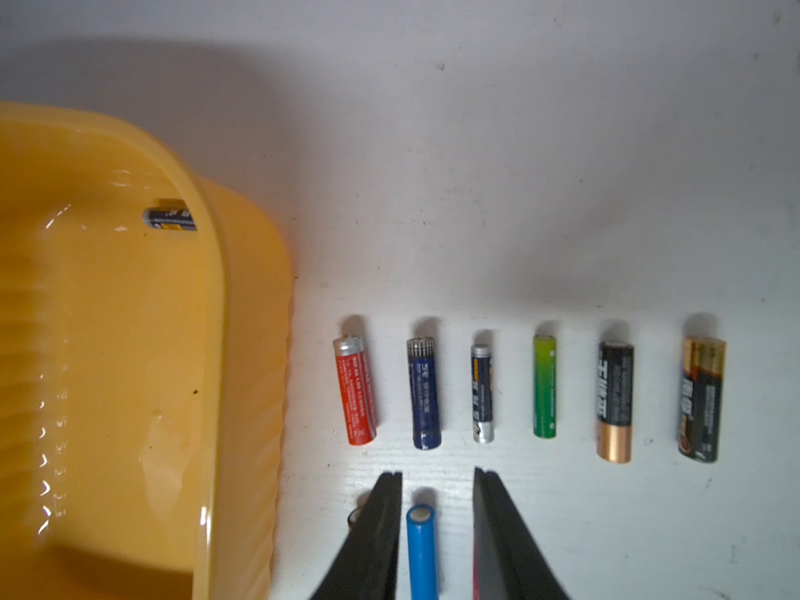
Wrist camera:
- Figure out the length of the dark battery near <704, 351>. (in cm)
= 4.9
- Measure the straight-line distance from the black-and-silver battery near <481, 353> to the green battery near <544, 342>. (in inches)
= 1.1
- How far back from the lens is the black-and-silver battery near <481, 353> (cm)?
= 15.1
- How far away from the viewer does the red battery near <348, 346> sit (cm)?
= 15.3
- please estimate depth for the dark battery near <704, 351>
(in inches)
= 5.5
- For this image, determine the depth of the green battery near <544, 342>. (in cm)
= 14.9
